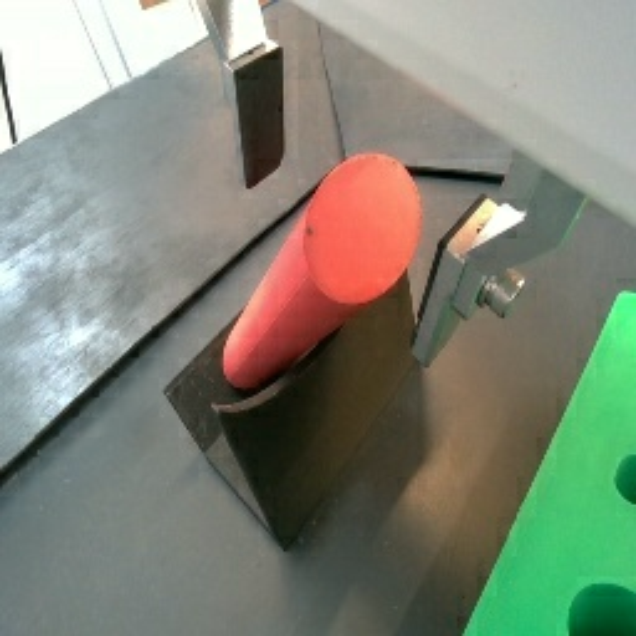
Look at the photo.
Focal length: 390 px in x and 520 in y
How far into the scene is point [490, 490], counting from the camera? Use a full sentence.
The camera sees point [490, 490] at a depth of 17.8 centimetres.
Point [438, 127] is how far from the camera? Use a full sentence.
The distance between the lens and point [438, 127] is 38.2 centimetres.
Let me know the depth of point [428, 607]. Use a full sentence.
Seen from the camera, point [428, 607] lies at a depth of 15.6 centimetres.
